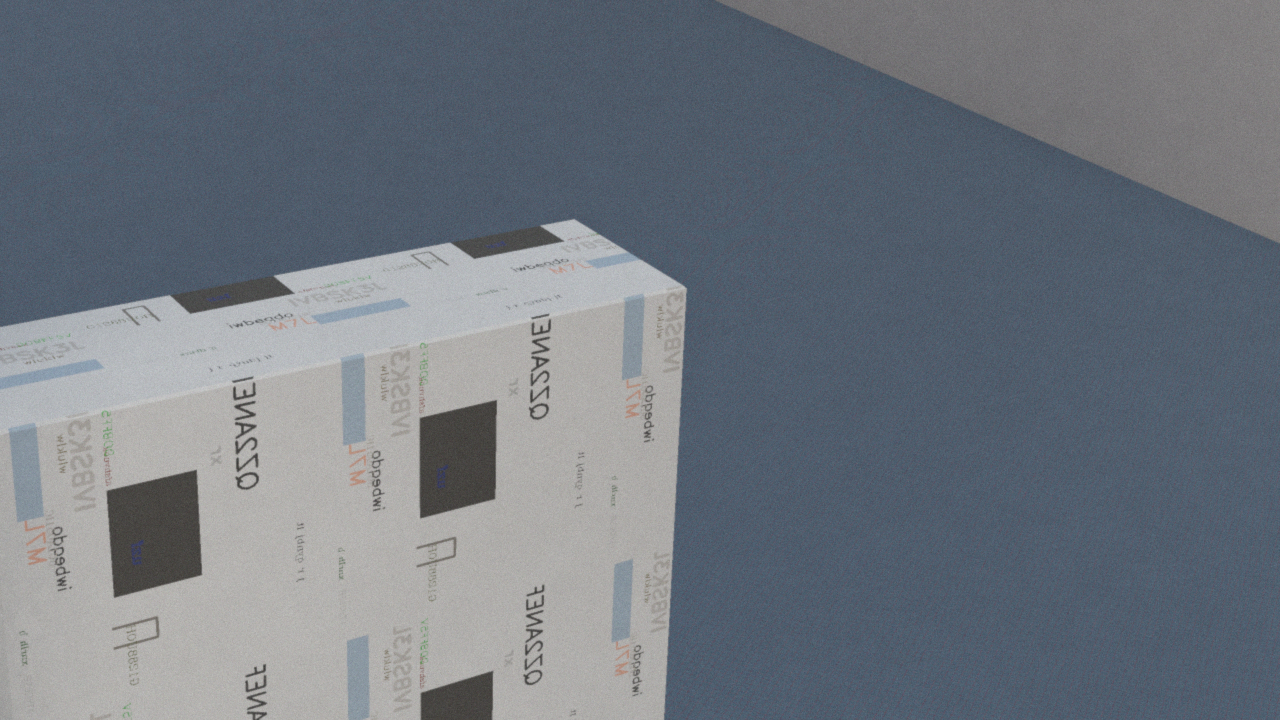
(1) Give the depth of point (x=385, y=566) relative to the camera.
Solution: 22 in
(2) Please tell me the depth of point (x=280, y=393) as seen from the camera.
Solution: 21 in
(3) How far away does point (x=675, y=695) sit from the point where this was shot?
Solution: 93 in
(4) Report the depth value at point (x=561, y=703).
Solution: 24 in
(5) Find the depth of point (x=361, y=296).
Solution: 22 in
